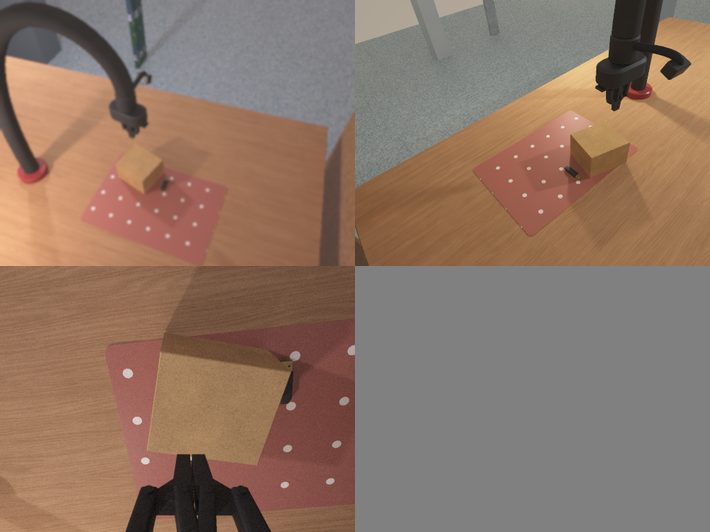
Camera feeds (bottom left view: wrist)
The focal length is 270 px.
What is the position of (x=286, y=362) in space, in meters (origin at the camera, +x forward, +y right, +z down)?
(0.278, 0.112, -0.037)

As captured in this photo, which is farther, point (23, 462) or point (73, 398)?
point (23, 462)

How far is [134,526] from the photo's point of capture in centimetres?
10.3

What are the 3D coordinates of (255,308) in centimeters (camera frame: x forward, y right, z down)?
(26.2, 7.5, -8.7)

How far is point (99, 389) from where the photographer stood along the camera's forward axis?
299 millimetres

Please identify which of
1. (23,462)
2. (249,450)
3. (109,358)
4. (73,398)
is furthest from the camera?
(23,462)

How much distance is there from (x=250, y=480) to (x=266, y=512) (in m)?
0.067

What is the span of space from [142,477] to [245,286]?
9.93 inches

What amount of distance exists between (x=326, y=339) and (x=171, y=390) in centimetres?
17.1

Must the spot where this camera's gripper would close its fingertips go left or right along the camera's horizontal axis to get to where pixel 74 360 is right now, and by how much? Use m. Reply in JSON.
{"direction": "left", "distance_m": 0.115}

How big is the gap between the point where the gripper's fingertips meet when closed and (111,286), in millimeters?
186

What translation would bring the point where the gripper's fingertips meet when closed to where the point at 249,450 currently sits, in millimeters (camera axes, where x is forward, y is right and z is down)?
(99, 58, 13)

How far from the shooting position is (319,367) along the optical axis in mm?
287

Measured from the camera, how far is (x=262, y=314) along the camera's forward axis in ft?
0.868

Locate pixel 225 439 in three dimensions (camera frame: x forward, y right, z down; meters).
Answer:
(0.244, 0.043, 0.036)

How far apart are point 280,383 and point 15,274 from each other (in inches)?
10.02

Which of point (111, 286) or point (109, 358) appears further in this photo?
point (109, 358)

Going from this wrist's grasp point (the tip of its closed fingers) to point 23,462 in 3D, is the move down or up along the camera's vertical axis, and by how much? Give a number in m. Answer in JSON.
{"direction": "down", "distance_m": 0.046}

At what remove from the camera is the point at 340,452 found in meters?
0.334

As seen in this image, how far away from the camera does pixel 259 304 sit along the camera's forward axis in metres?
0.261

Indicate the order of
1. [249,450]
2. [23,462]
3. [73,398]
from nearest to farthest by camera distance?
[249,450], [73,398], [23,462]

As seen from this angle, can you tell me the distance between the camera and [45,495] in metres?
0.367

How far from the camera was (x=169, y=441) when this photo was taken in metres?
0.245

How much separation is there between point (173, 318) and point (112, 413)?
5.01 inches

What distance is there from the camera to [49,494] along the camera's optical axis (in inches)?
14.41

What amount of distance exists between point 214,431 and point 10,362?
0.222 m

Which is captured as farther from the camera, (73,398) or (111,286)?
(73,398)
